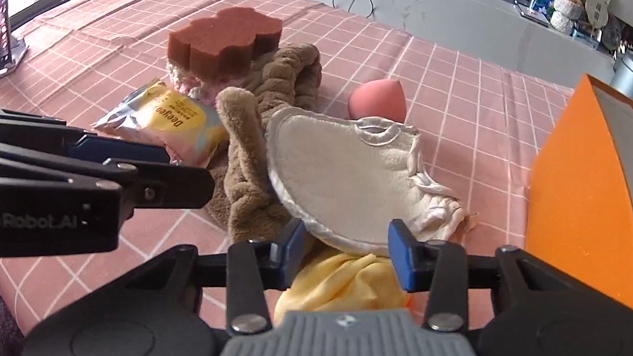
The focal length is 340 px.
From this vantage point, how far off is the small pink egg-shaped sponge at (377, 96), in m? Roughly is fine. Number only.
0.28
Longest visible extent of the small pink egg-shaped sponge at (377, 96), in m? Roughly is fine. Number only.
0.05
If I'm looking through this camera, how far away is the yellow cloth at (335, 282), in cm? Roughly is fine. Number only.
15
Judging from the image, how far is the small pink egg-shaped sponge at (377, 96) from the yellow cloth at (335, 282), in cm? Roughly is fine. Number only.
17
